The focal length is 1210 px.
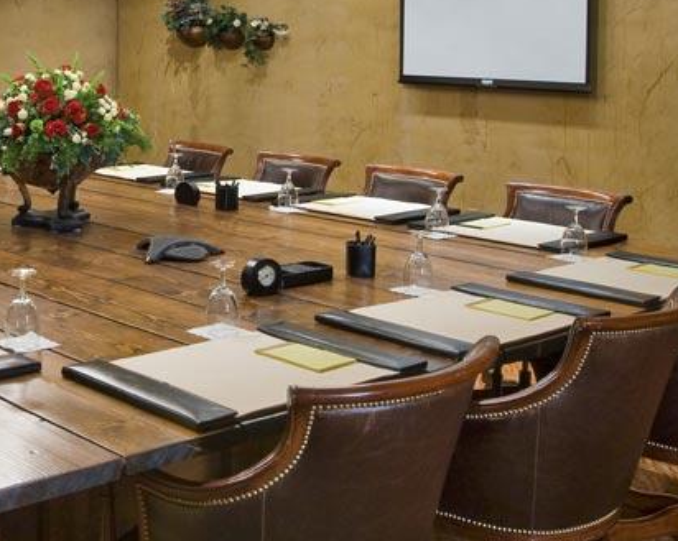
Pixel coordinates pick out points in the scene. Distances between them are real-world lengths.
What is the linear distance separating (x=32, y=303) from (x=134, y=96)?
600cm

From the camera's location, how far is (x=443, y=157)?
676cm

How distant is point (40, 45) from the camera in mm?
8215

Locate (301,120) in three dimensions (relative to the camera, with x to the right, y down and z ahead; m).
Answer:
(-0.23, -0.93, 7.48)

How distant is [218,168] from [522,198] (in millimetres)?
1475

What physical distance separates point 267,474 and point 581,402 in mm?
815

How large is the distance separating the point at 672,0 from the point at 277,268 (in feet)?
11.3

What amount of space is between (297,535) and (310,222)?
7.56 ft

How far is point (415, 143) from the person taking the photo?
22.6ft

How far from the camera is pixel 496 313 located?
292cm

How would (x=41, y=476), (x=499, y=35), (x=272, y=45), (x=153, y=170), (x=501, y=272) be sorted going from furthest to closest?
(x=272, y=45)
(x=499, y=35)
(x=153, y=170)
(x=501, y=272)
(x=41, y=476)

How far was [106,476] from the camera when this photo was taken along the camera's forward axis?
6.16 feet

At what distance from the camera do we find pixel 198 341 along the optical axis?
2613 millimetres

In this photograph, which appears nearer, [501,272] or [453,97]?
[501,272]

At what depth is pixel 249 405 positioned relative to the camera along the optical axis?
2.14 metres

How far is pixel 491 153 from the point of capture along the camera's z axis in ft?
21.5

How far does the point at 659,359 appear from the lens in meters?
2.57

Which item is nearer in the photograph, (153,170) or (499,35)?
(153,170)

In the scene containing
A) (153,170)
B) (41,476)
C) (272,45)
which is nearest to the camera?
(41,476)

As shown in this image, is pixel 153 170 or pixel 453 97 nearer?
pixel 153 170

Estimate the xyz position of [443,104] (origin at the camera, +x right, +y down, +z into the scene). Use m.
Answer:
(0.57, -0.92, 6.74)

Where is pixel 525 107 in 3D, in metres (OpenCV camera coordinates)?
(0.95, -0.85, 6.39)

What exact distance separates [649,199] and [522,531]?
148 inches
